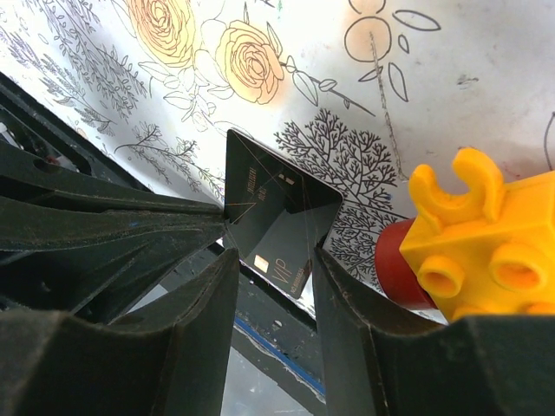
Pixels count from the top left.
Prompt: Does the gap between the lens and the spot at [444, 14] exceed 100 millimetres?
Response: No

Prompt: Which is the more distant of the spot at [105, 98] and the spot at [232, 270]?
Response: The spot at [105, 98]

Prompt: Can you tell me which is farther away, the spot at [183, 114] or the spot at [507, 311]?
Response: The spot at [183, 114]

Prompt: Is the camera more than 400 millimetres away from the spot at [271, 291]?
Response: No

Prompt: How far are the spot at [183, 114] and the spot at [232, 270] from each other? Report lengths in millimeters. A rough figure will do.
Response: About 73 millimetres

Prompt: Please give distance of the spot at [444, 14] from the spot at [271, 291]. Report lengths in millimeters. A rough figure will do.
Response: About 166 millimetres

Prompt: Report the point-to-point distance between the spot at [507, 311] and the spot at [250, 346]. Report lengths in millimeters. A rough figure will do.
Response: About 228 millimetres

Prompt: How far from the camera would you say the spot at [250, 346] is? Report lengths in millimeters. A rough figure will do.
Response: About 272 millimetres

